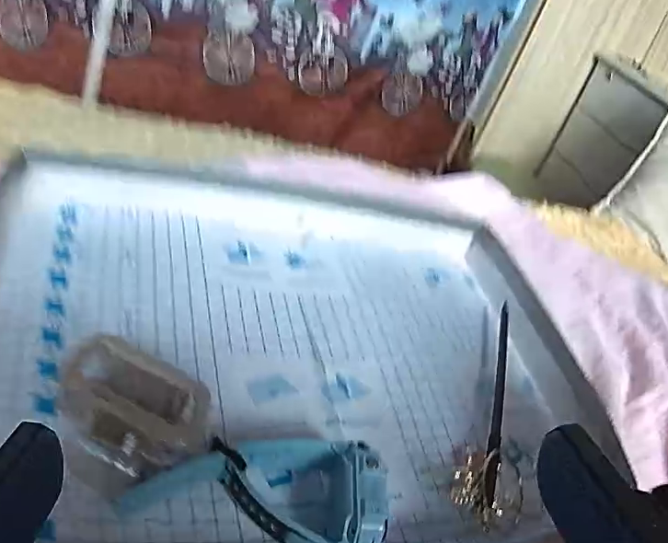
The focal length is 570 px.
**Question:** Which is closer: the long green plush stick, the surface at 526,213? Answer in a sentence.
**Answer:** I don't see any long green plush stick in this image.

**Question:** Work out how far the blue watch at 293,497 is from the camera's viewpoint. (Unit: m) No need to be exact. Answer in a sentence.
**Answer:** I'd say 0.24 metres.

**Question:** what depth is the thin black hair stick at
(Unit: m) No need to be exact. Answer in a sentence.
**Answer:** I'd say 0.35 metres.

**Question:** Camera distance of the surface at 612,528 (m)? No need to be exact. Answer in a sentence.
**Answer:** I'd say 0.07 metres.

**Question:** Camera-to-surface at 160,190 range (m)? No need to be exact. Tell me briefly.
**Answer:** 0.34 metres.

